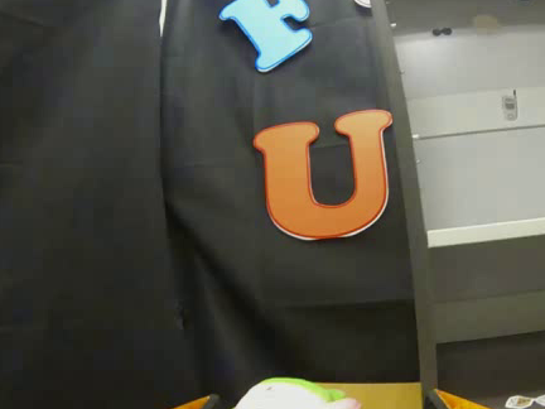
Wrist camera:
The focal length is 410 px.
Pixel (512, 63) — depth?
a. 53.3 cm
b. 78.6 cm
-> a
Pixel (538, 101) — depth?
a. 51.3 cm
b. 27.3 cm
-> a
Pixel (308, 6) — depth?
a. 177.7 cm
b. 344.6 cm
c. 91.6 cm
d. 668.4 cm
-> c
